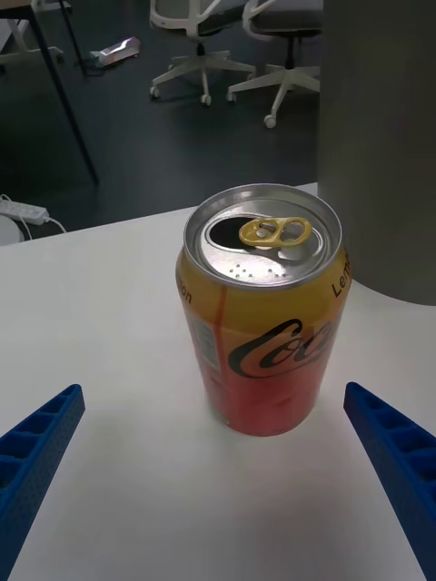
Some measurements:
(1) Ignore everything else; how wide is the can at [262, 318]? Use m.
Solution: 0.060m
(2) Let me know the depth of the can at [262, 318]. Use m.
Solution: 0.113m
